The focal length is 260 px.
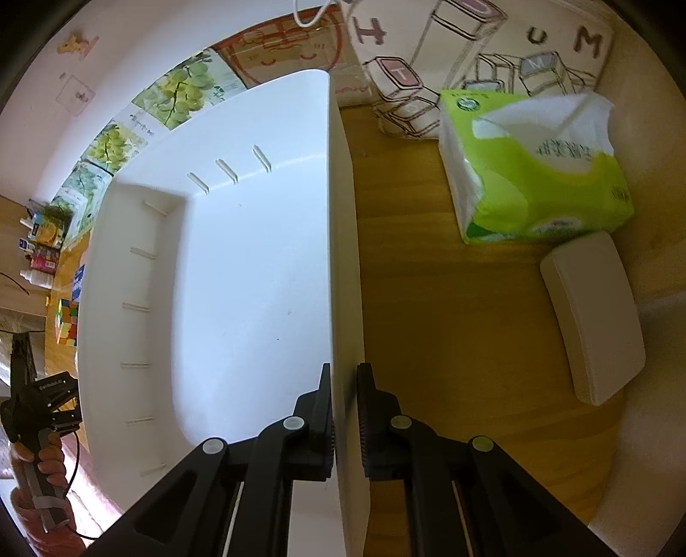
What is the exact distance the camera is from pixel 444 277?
16.9cm

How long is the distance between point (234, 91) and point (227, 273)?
0.265m

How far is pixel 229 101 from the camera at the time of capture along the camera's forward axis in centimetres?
14.0

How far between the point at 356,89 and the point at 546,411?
33.9 centimetres

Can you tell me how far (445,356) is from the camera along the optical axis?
16.1 centimetres

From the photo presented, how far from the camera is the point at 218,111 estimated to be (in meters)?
0.146

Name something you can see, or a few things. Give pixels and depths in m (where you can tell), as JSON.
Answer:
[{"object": "green tissue pack", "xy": [540, 171], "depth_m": 0.102}, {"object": "white oblong box", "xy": [591, 325]}, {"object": "white bin", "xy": [240, 266], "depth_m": 0.202}]

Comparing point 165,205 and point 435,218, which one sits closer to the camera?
point 435,218

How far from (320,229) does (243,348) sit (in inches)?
4.26

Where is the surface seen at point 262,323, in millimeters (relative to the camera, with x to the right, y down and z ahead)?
(-64, 16, 190)

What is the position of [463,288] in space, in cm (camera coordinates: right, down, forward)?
(7.7, -1.0, 16.5)

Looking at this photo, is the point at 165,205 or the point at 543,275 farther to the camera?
the point at 165,205

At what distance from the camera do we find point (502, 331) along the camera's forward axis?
0.505ft

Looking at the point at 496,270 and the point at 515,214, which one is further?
the point at 496,270

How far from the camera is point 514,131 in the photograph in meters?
0.097

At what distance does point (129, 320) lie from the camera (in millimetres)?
200

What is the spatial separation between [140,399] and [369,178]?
304 millimetres

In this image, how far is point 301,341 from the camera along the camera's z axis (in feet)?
0.590
